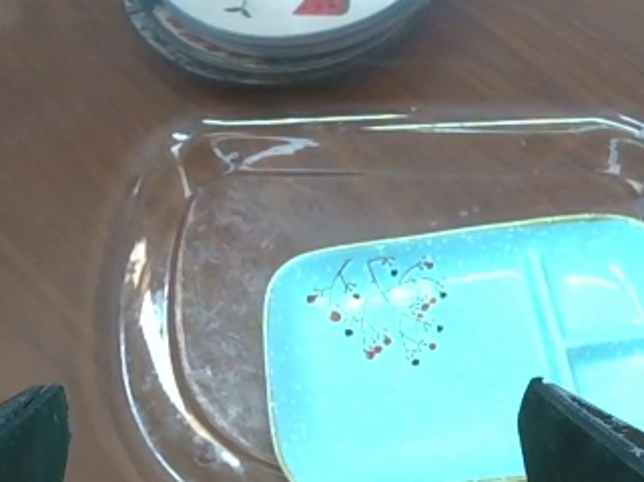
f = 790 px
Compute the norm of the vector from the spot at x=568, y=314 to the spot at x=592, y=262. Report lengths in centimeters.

3.2 cm.

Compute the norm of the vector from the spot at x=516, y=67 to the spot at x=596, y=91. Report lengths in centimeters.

5.2 cm.

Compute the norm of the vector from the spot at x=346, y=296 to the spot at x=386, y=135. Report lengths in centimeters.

12.1 cm.

